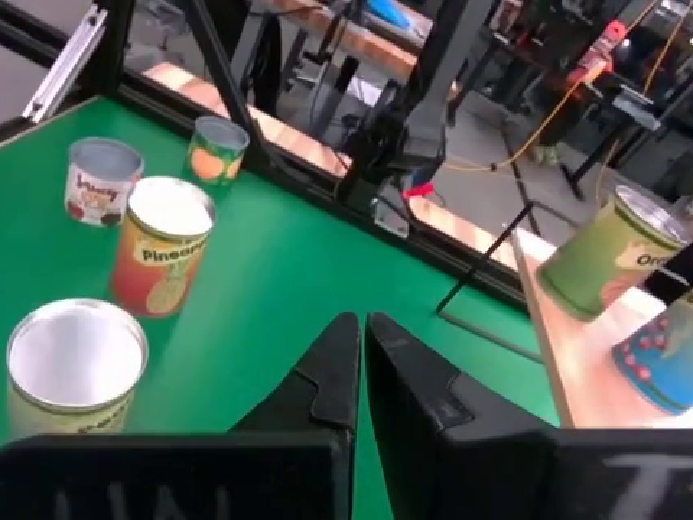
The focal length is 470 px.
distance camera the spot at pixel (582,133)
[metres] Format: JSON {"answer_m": 4.236}
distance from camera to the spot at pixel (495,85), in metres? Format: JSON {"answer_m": 4.038}
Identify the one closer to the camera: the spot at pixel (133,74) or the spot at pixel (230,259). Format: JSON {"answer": "spot at pixel (230,259)"}
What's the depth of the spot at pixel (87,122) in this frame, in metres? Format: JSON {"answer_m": 0.541}
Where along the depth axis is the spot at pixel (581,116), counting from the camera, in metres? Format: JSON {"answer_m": 3.922}
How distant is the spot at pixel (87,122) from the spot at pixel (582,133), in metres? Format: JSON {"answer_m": 4.509}
